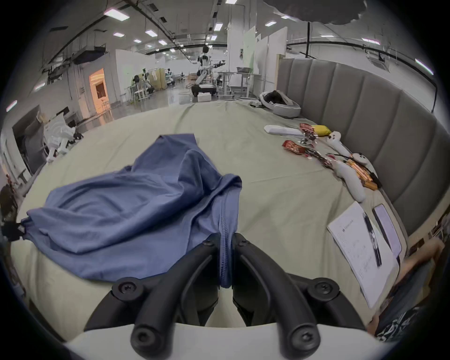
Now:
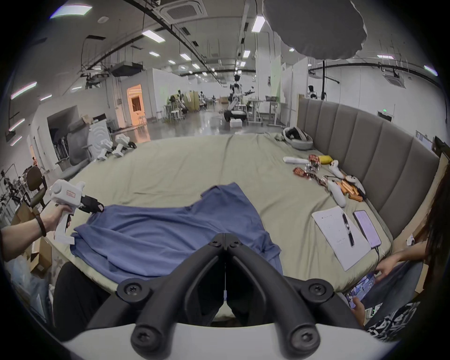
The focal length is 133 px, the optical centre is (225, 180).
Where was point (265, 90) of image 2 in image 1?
[236, 63]
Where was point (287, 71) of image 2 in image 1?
[262, 42]
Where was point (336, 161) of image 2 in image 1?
[337, 133]
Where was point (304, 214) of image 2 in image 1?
[317, 229]
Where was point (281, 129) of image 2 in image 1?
[255, 99]
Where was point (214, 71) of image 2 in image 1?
[182, 47]
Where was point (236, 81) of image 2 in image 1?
[205, 52]
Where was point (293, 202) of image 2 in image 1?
[294, 206]
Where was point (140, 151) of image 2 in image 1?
[84, 141]
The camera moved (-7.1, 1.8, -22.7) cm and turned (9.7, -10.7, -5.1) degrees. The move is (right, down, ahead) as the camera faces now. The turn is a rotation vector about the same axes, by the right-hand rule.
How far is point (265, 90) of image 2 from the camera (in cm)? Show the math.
Same point in image 1: (236, 63)
Lens distortion: too large to triangulate
Estimated depth ≈ 469.4 cm
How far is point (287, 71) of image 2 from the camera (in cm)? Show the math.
Same point in image 1: (262, 42)
Lens distortion: too large to triangulate
Estimated depth ≈ 255.1 cm
